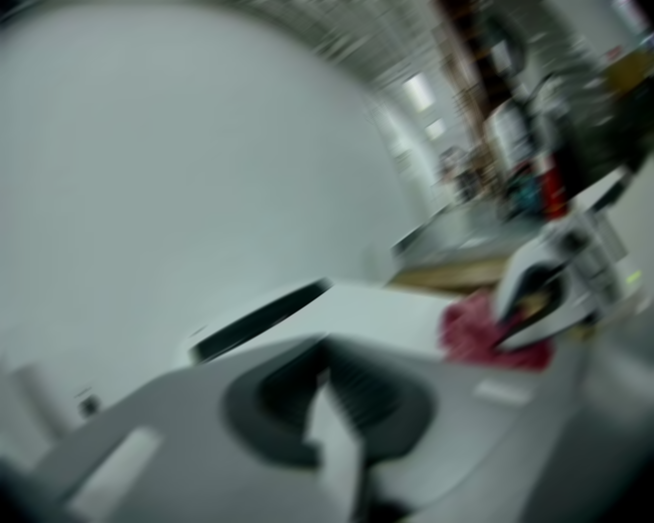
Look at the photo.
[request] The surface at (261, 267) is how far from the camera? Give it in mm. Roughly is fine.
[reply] 534
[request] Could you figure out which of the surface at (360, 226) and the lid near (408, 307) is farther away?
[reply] surface at (360, 226)
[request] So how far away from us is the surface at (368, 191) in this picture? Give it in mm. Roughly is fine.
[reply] 1103
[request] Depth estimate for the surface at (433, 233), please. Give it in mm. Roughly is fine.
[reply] 1639
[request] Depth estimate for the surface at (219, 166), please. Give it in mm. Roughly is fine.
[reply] 458
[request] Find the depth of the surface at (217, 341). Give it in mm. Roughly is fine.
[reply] 240
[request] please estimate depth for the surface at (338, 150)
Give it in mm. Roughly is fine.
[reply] 942
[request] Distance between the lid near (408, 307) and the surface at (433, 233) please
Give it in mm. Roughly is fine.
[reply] 1706
